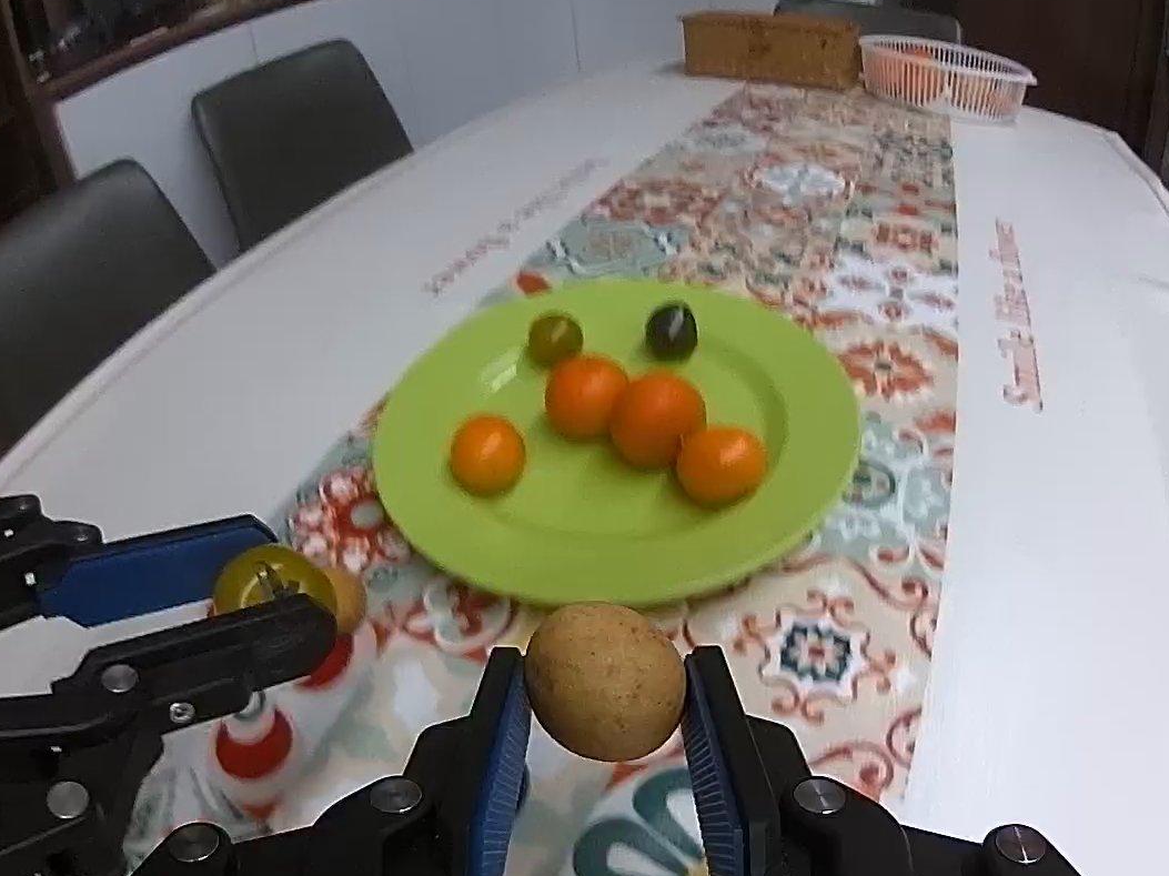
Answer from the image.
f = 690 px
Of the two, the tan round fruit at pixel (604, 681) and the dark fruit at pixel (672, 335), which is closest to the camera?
tan round fruit

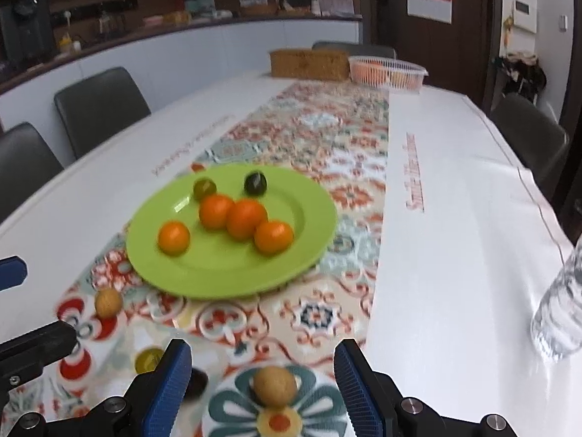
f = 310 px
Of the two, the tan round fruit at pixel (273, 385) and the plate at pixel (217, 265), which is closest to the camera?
tan round fruit

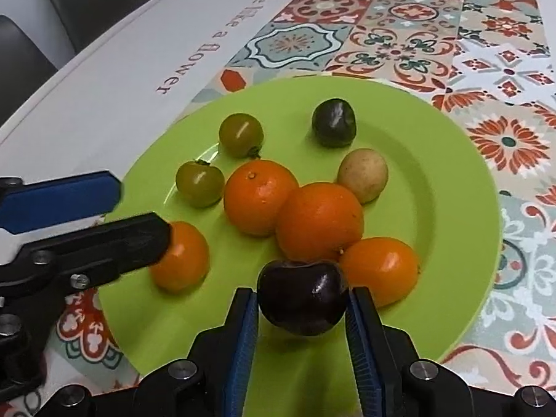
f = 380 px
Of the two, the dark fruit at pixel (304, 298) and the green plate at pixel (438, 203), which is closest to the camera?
dark fruit

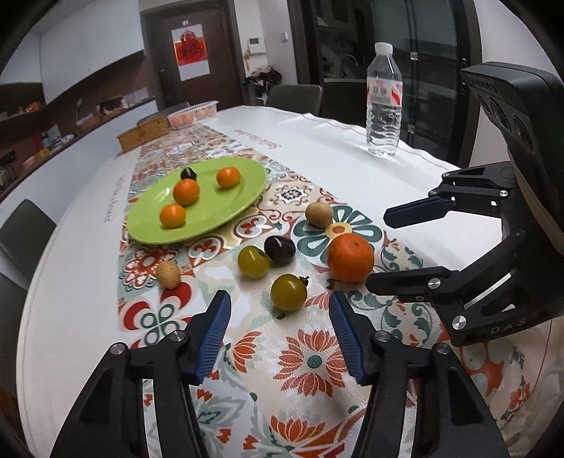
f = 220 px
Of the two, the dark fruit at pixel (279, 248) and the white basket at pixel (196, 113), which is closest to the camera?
dark fruit

